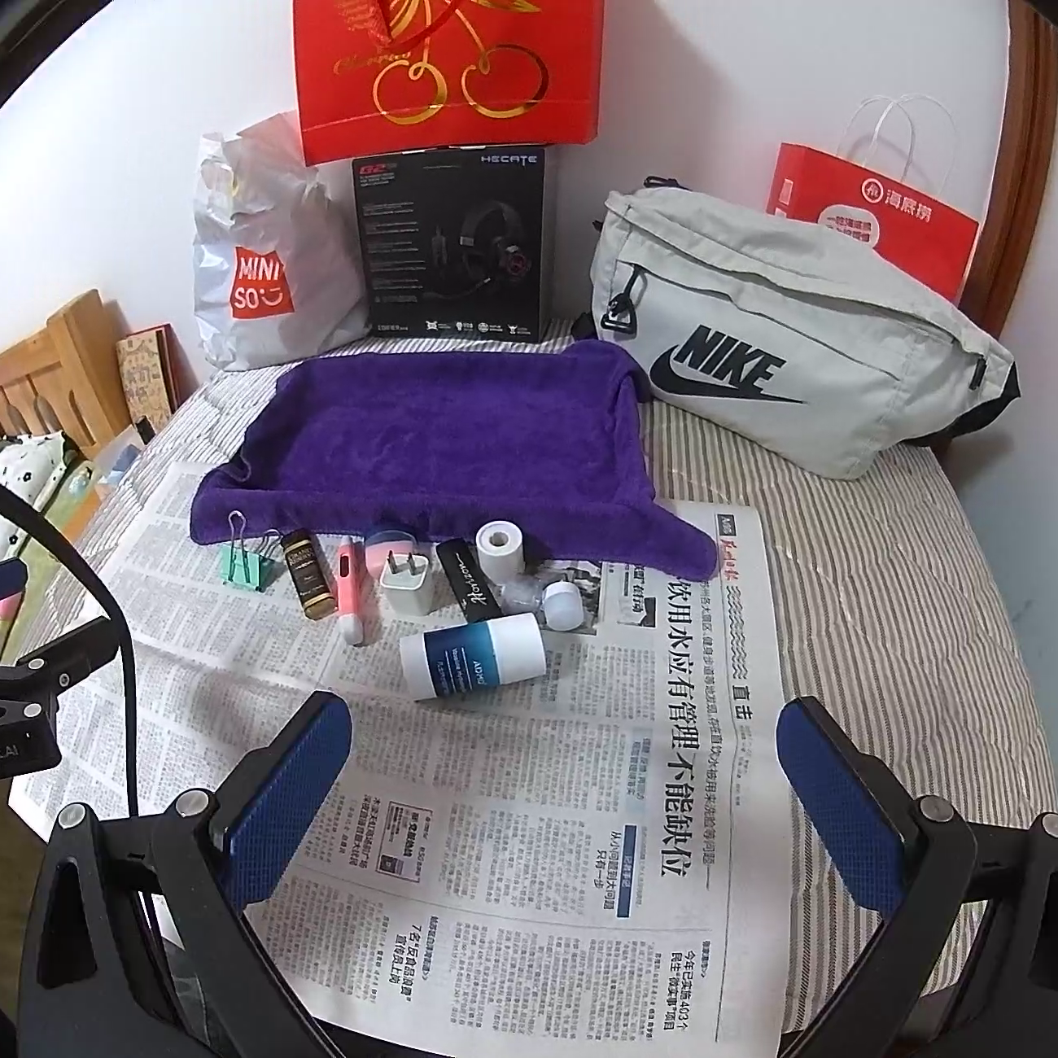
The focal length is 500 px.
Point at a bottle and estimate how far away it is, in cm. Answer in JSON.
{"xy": [443, 662], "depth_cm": 24.7}
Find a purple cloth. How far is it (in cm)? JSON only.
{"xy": [430, 442], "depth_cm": 40.7}
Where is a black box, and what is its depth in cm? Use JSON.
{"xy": [453, 225], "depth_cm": 43.4}
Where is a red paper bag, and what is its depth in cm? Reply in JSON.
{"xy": [919, 233], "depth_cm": 35.0}
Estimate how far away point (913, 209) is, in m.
0.332
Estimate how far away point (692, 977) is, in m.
0.172
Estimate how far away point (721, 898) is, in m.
0.199
